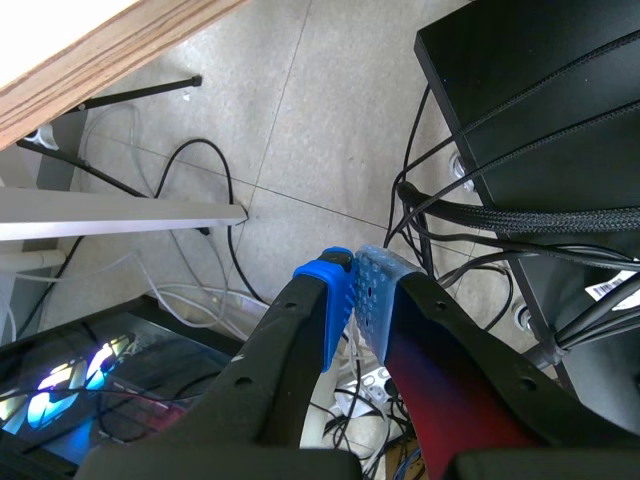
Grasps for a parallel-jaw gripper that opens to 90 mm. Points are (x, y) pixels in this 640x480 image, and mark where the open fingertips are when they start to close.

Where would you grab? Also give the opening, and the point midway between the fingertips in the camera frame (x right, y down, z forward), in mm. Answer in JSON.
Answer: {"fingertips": [[498, 139], [514, 175]], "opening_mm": 27, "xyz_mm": [129, -64, 275]}

